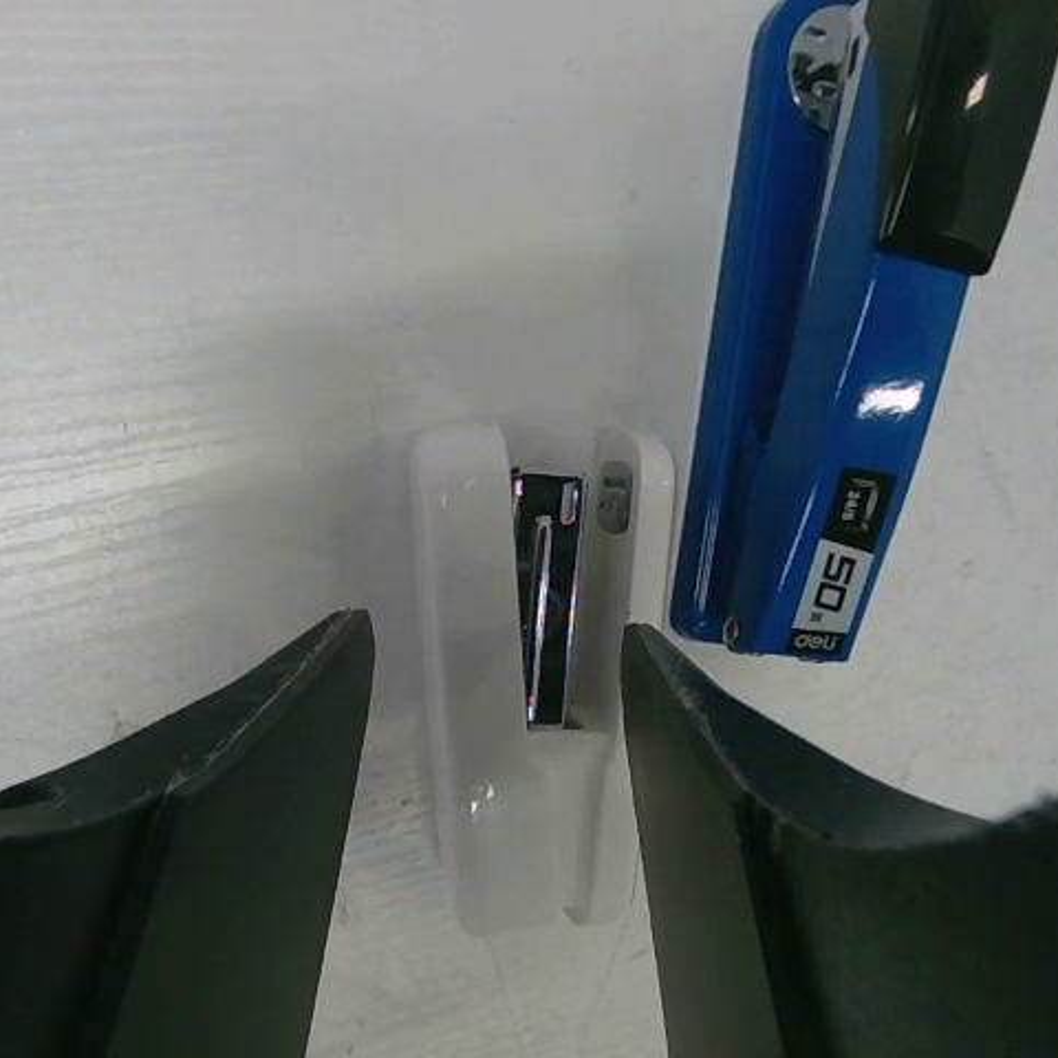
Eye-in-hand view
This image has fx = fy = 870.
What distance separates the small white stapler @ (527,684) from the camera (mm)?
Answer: The distance from the camera to the small white stapler @ (527,684) is 171 mm.
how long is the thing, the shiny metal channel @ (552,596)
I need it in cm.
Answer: Tip to tip, the shiny metal channel @ (552,596) measures about 5 cm.
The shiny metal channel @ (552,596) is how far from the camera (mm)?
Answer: In this image, the depth of the shiny metal channel @ (552,596) is roughly 171 mm.
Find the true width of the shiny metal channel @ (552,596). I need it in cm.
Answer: The shiny metal channel @ (552,596) is approximately 1 cm in width.
